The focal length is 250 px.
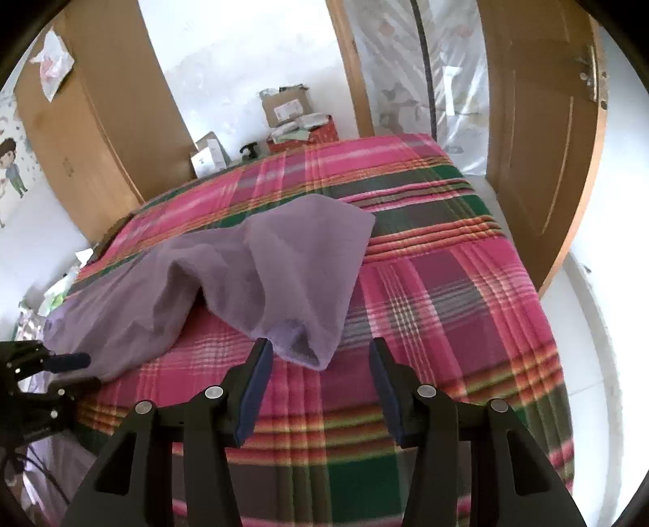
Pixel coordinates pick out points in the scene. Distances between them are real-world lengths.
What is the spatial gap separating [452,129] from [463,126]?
0.09 m

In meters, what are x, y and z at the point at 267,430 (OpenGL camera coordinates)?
(-0.032, -0.089, -0.124)

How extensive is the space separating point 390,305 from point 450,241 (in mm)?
79

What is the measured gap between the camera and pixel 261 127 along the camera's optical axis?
1146 mm

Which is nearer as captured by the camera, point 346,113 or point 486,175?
point 346,113

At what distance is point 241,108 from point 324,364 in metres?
1.40

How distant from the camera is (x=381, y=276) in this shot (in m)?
0.18

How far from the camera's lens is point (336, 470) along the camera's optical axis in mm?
102

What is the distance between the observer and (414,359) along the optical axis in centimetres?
13.3

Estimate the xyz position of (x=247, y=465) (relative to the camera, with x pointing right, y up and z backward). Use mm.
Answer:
(-44, -109, -111)

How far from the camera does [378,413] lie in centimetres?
11.8

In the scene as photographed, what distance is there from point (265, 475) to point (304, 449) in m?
0.03

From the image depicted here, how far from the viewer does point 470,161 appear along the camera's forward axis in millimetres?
1377

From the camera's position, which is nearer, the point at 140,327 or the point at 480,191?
the point at 140,327

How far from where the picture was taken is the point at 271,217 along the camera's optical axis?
201mm

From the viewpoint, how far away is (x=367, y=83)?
1.11 meters

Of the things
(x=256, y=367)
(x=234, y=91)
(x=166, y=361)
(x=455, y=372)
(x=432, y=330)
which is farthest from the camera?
(x=234, y=91)
